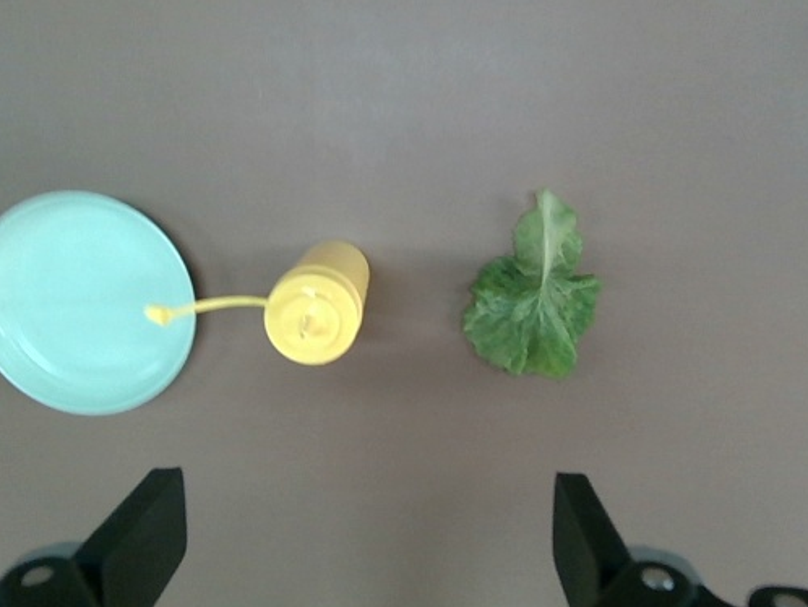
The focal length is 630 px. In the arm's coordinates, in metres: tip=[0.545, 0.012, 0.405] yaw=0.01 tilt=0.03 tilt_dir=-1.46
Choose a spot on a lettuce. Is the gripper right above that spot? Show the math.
Lettuce: at (534, 304)
Spot straight below the gripper: (399, 258)
Offset right in the picture ≈ 0.121 m
Offset up in the picture ≈ -0.041 m
Picture right, in the arm's axes = (cos(yaw), sin(yaw)) = (cos(0.01), sin(0.01)) = (1.000, 0.010)
Picture up, in the arm's axes = (-sin(yaw), cos(yaw)) = (-0.010, 1.000)
Move = offset right * picture right + offset up * picture up = 0.121 * (1.000, 0.010) + (-0.041) * (-0.010, 1.000) = (0.121, -0.040) m
Target = tip + move = (0.545, 0.012) + (0.121, -0.040) = (0.666, -0.028) m
Length of the move = sqrt(0.121^2 + (-0.040)^2) = 0.127 m
Lined up (within 0.02 m)? 0.127 >= 0.02, so no
